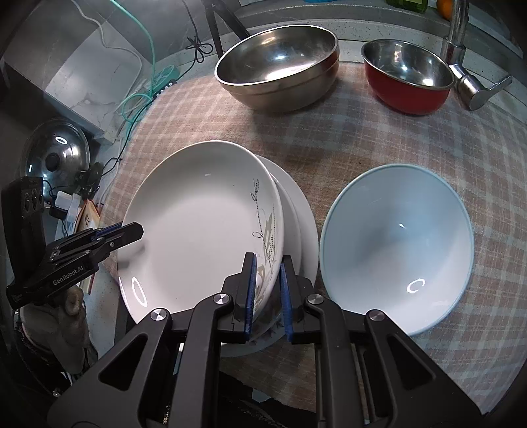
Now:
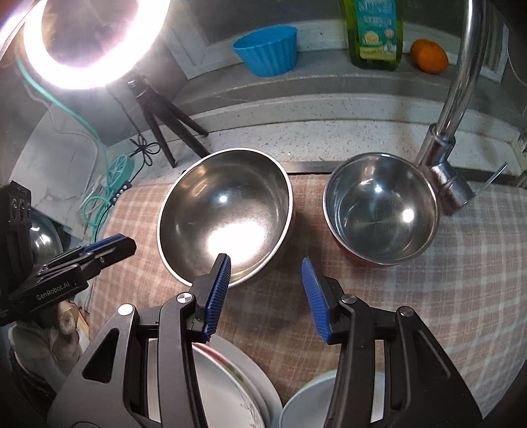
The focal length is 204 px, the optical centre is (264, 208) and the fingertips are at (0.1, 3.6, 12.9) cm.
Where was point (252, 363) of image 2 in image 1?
[293, 185]
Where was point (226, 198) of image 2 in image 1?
[282, 57]
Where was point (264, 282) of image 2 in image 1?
[307, 120]
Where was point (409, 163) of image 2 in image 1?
[429, 51]
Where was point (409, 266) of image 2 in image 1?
[439, 129]
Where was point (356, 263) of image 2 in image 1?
[391, 113]
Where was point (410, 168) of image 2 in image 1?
[429, 54]
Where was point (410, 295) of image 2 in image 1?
[443, 152]
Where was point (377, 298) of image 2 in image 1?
[413, 144]
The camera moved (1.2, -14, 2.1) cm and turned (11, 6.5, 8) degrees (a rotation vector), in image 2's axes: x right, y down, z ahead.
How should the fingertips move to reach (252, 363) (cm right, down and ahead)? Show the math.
Same point in image 1: (293, 185)
Lens distortion: too large to triangulate
Depth by eye ~ 15.1 cm
Right of the camera ~ -1.2 cm
Down from the camera ~ 14.7 cm
From the fingertips = (right, down, depth) - fingertips = (-1.2, 14.7, 15.1) - (0.1, 3.6, 12.9) = (-1.3, 11.1, 2.2) cm
Between the fingers? no
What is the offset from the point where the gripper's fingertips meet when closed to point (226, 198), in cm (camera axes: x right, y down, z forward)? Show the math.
Same point in image 1: (282, 57)
Lens distortion: too large to triangulate
Depth by eye ~ 22.4 cm
Right of the camera = (x - centre x) * depth / focal length = (226 - 264) * 22.4 / 204 = -4.2 cm
Down from the camera = (y - centre y) * depth / focal length = (198 - 208) * 22.4 / 204 = -1.1 cm
From the fingertips = (right, down, depth) - fingertips = (-4.2, -1.1, 22.4) - (0.1, 3.6, 12.9) = (-4.3, -4.7, 9.5) cm
Between the fingers? no
